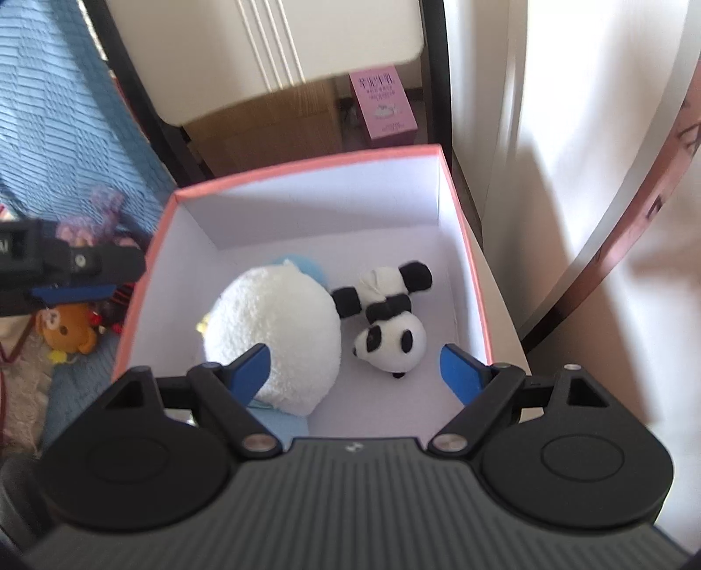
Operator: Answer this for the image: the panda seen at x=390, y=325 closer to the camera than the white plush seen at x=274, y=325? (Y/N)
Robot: N
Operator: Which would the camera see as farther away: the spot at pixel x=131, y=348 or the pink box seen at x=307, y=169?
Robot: That would be the pink box seen at x=307, y=169.
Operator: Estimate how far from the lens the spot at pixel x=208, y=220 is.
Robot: The camera is 34.9 cm from the spot at pixel x=208, y=220.
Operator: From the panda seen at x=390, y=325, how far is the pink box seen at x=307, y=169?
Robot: roughly 16.7 cm
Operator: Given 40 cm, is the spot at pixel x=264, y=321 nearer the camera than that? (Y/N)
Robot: Y
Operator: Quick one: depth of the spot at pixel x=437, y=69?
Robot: 26.3 cm from the camera.
